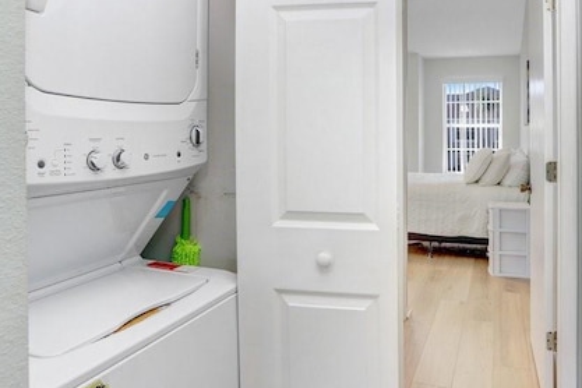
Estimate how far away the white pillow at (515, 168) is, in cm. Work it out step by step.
Endpoints: (522, 150), (507, 187)
Real size ≈ 36.8 cm
Apparent size = √((522 − 507)² + (187 − 150)²) = 40 px
Focal length ≈ 470 px
Distance from the camera = focal length × real size / apparent size = 470 × 36.8 / 40 = 432.4 cm
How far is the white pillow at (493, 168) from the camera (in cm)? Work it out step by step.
Endpoints: (507, 149), (487, 186)
Real size ≈ 39.6 cm
Apparent size = √((507 − 487)² + (186 − 149)²) = 42 px
Distance from the camera = focal length × real size / apparent size = 470 × 39.6 / 42 = 443.1 cm
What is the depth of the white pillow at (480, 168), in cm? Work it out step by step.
Endpoints: (489, 148), (466, 184)
Real size ≈ 40.3 cm
Apparent size = √((489 − 466)² + (184 − 148)²) = 43 px
Distance from the camera = focal length × real size / apparent size = 470 × 40.3 / 43 = 440.5 cm
